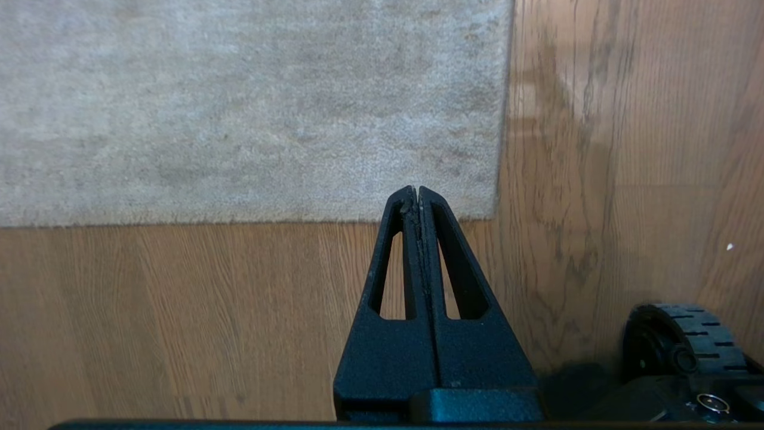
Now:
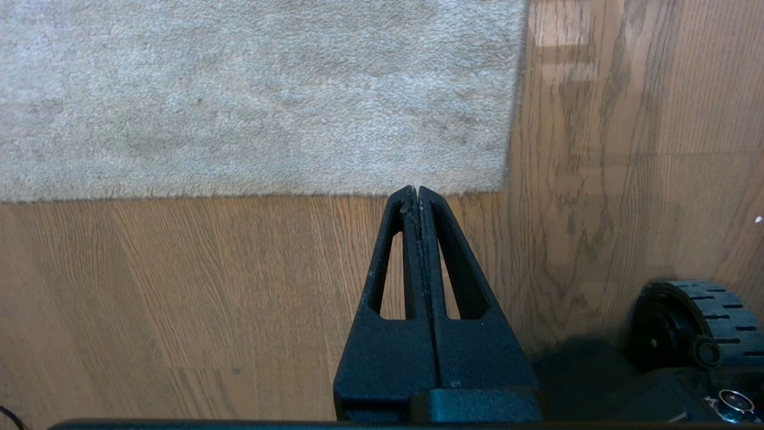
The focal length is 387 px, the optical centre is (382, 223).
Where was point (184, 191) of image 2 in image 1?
[205, 217]
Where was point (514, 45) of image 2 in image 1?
[499, 91]
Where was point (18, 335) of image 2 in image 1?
[32, 359]
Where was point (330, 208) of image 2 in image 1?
[337, 234]
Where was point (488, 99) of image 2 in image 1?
[478, 136]
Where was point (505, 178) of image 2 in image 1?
[496, 206]
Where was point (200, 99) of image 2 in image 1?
[227, 135]
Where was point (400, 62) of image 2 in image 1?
[401, 104]
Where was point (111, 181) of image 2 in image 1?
[141, 207]
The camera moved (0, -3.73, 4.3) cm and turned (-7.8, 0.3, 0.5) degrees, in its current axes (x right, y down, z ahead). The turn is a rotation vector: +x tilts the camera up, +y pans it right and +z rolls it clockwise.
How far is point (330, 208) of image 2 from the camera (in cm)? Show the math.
Match in image 1: (337, 234)
Lens distortion: small
With the camera's turn undone = (337, 234) rotated by (7.8, -0.3, -0.5) degrees = (335, 182)
Parallax in y = 182 − 208 = -26 px
Pixels from centre = 182 − 223 = -41 px
Depth = (focal length × move down − pixels from centre × move ahead) ÷ parallax = (387 × (-3.73) − (-41) × 4.3) ÷ (-26) = (-1443.51 − (-176.3)) ÷ (-26) = -1267.21 ÷ (-26) = 48.7 cm
